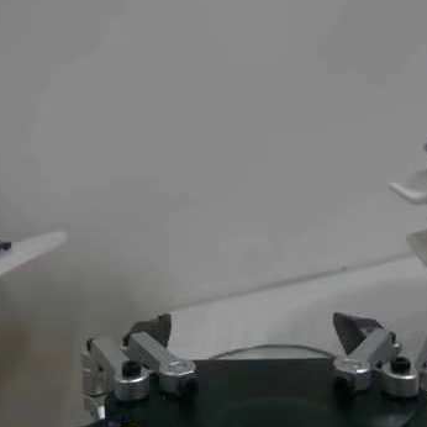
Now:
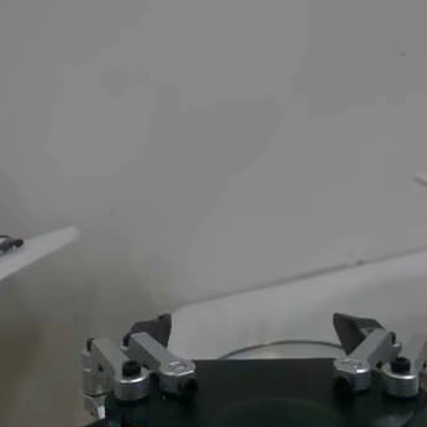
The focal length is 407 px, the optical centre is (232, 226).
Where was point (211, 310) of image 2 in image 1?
[197, 314]
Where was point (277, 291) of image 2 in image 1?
[262, 296]
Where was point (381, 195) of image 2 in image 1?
[365, 203]
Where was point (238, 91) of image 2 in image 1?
[226, 100]
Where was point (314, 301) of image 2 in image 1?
[298, 306]
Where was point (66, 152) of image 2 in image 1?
[55, 156]
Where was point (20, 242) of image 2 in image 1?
[8, 245]
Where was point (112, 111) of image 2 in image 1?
[102, 117]
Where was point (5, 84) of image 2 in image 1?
out of view
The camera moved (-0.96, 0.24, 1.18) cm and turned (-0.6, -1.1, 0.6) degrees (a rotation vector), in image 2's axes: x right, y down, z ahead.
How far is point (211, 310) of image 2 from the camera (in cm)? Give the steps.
In image 1: (197, 314)
Lens distortion: small
Corrected for the turn = (197, 314) rotated by (0.6, 1.1, -0.6) degrees = (206, 310)
Shift in x = 206 - 211 = -5 px, too small to triangulate
Depth by eye ≈ 70.0 cm
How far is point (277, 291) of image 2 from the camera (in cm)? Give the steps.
In image 1: (262, 296)
Lens distortion: small
Corrected for the turn = (262, 296) rotated by (0.6, 1.1, -0.6) degrees = (271, 291)
Shift in x = 271 - 277 = -6 px, too small to triangulate
Depth by eye ≈ 70.2 cm
